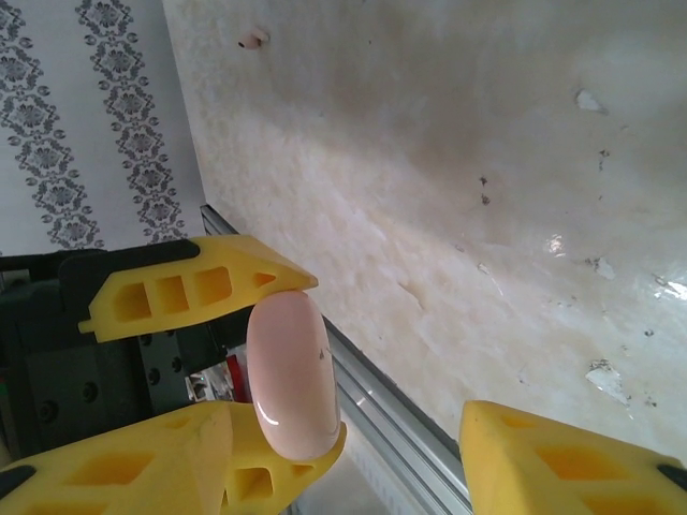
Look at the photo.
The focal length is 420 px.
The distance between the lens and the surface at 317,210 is 13 inches.
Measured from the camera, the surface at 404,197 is 9 inches away.
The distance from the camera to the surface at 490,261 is 7 inches.
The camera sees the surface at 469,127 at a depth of 7 inches.
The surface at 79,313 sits 5 inches from the camera.
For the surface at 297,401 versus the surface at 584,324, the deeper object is the surface at 584,324.
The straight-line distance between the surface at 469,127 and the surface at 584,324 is 3 inches.
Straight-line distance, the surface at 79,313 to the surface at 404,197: 6 inches.
